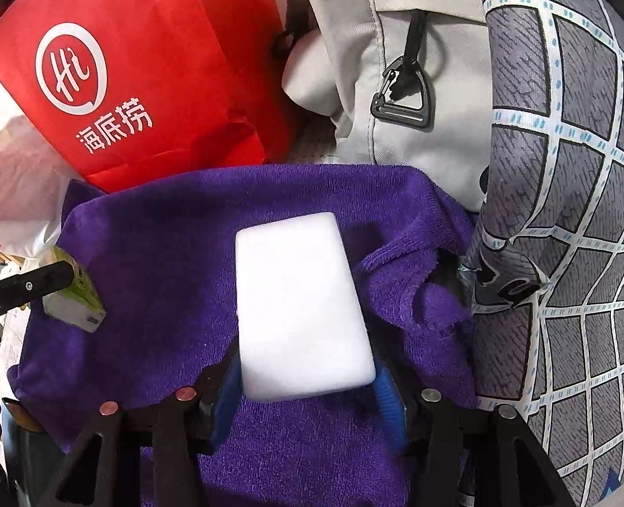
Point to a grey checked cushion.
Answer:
(566, 239)

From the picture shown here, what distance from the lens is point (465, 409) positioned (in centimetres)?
6.3

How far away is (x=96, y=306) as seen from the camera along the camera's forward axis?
0.159m

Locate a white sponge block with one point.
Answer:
[299, 309]

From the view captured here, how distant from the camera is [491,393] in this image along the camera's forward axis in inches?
3.02

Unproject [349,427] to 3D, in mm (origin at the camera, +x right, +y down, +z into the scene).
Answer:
(17, 78, 103)

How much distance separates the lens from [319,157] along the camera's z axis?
210 mm

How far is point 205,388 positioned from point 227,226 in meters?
0.123

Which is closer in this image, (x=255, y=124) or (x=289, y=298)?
(x=289, y=298)

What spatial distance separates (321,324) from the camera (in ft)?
0.315

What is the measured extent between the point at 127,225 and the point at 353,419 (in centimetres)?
22.2

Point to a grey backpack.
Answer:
(391, 85)

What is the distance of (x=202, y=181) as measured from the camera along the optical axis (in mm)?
167

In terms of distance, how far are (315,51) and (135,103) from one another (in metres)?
0.119

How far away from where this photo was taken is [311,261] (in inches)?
4.38

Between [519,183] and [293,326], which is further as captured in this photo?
[293,326]

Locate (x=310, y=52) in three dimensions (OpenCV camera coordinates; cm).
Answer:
(0.0, -12.5, 13.3)

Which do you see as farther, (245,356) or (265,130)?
(265,130)

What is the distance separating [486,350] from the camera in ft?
0.284

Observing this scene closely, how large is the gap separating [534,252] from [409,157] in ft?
0.268
